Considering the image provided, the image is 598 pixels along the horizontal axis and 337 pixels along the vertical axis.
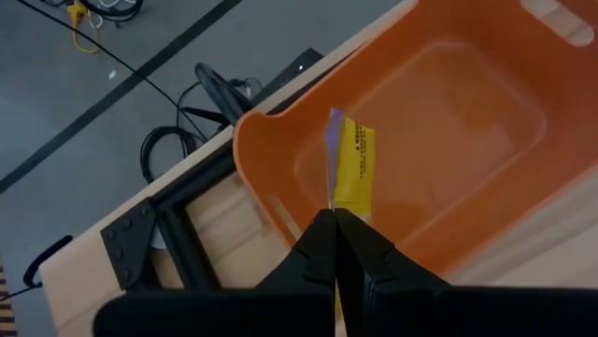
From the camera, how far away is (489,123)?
0.741 ft

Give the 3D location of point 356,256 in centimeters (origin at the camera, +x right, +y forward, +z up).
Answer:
(1.3, 7.1, -2.0)

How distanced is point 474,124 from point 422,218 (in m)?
0.08

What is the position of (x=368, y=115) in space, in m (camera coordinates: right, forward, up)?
(0.056, 0.250, 0.046)

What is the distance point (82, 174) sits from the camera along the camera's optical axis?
138.3 centimetres

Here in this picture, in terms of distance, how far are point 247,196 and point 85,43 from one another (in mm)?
1827

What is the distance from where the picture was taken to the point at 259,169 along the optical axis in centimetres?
20.2

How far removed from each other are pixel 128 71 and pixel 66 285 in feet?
4.67

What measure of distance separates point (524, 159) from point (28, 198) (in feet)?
6.36

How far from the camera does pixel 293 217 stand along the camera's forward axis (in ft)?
0.67

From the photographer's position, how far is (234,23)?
1.35 m

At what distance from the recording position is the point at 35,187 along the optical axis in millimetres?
1454

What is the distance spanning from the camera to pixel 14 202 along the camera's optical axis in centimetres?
147.4

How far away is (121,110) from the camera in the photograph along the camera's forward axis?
138.9 centimetres

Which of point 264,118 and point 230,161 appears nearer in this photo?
point 264,118

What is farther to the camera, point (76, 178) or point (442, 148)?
point (76, 178)

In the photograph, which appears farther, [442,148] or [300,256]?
[442,148]

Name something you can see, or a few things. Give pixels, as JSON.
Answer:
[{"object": "yellow packet", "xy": [338, 198]}]
